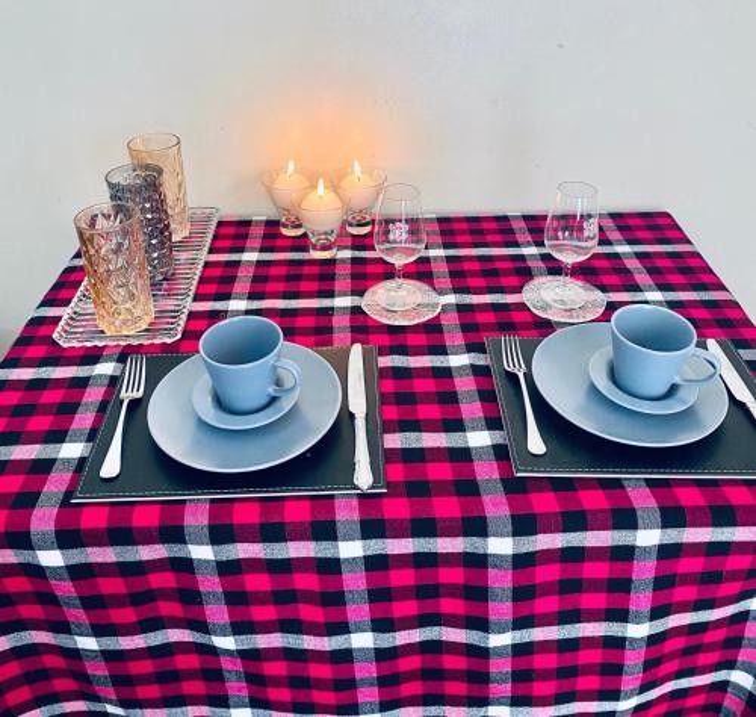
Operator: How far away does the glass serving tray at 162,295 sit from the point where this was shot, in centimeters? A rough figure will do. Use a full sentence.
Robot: Measured from the camera, the glass serving tray at 162,295 is 168 cm away.
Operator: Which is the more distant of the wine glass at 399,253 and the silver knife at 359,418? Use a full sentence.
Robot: Seen from the camera, of the wine glass at 399,253 and the silver knife at 359,418 the further one is the wine glass.
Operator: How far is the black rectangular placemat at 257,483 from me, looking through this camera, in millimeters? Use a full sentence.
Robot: Looking through the camera, the black rectangular placemat at 257,483 is about 1337 mm away.
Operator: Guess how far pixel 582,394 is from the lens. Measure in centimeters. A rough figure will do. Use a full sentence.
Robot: Pixel 582,394 is at a depth of 143 cm.
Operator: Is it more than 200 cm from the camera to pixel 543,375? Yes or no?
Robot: No
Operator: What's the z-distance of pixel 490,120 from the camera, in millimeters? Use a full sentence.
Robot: The camera is separated from pixel 490,120 by 1943 mm.
